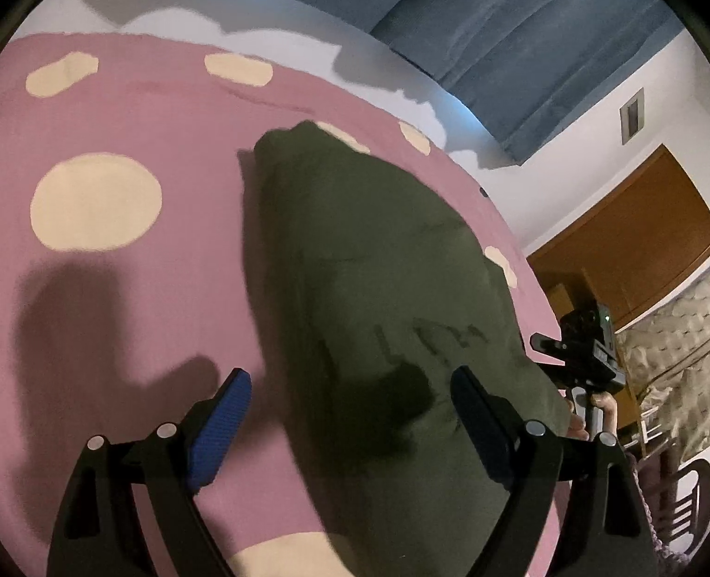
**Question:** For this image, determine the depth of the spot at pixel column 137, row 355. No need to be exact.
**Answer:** Approximately 4 in.

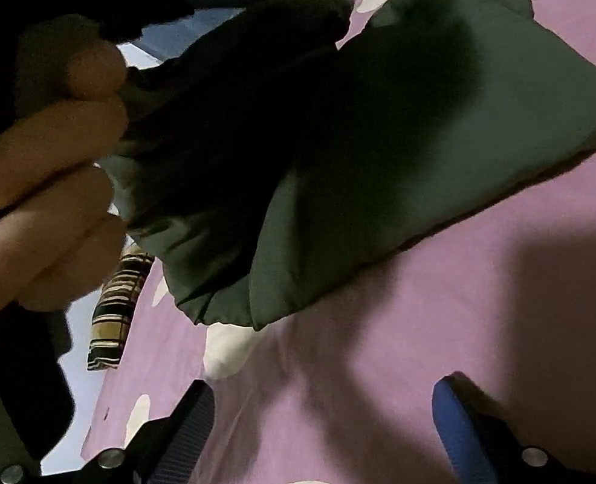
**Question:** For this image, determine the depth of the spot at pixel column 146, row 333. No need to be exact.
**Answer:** Approximately 21 in.

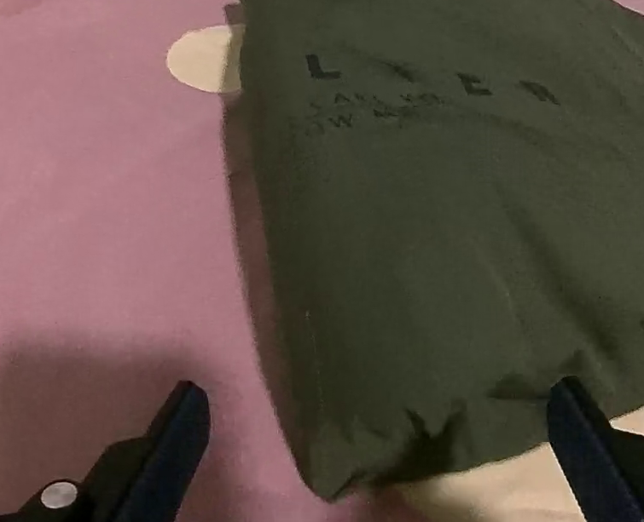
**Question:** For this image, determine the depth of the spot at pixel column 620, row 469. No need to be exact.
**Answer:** Approximately 3 in.

